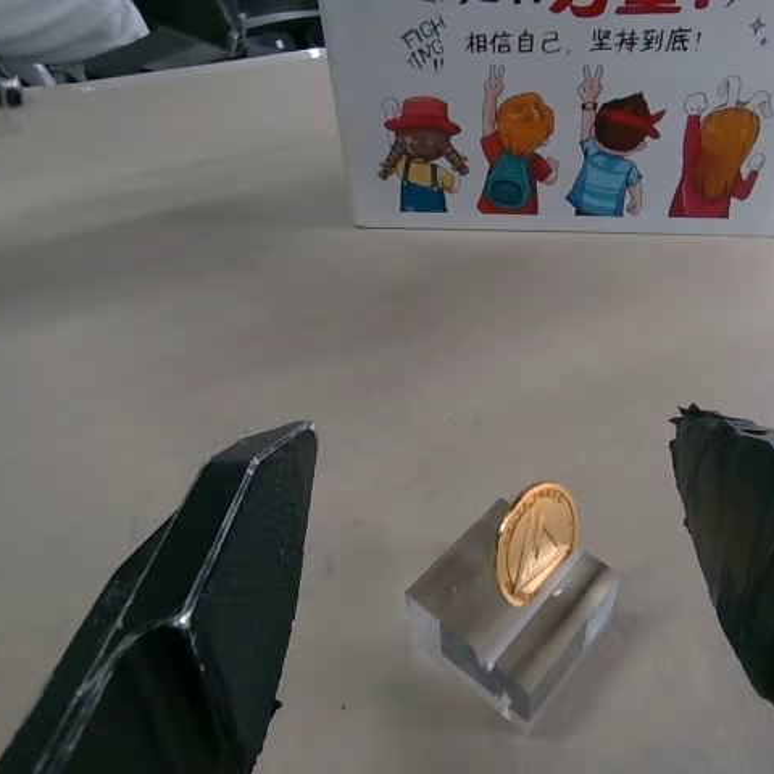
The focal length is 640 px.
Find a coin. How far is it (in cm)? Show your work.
Pixel: (537, 532)
Opposite edges: (496, 583), (570, 493)
Size in the image = √((570 - 496)² + (583 - 493)²) = 117 px
True size ≈ 2.2 cm
Distance = focal length · true size / size in the image = 640 · 2.2 / 117 = 12.0 cm
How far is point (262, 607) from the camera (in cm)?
7.4
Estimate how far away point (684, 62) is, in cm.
20.1
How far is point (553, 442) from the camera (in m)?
0.175
